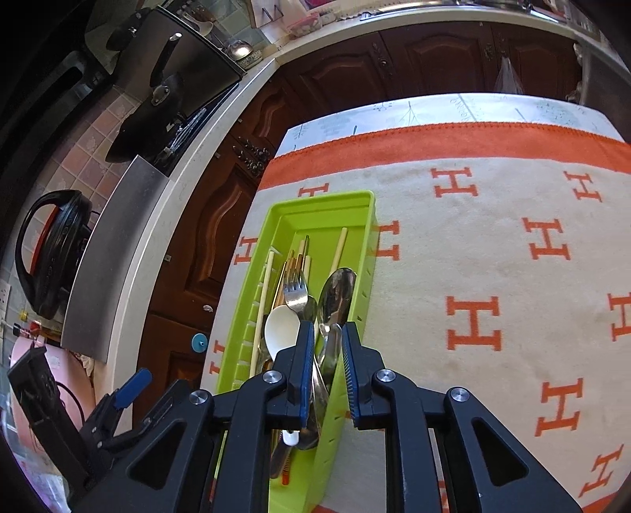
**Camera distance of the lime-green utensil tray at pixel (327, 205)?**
23.5 centimeters

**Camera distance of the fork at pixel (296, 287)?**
22.0 centimeters

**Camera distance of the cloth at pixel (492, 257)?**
17.6 centimeters

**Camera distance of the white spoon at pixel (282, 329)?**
21.2 centimeters

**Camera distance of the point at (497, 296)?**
16.2 centimeters

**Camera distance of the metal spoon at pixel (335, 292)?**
19.8 centimeters

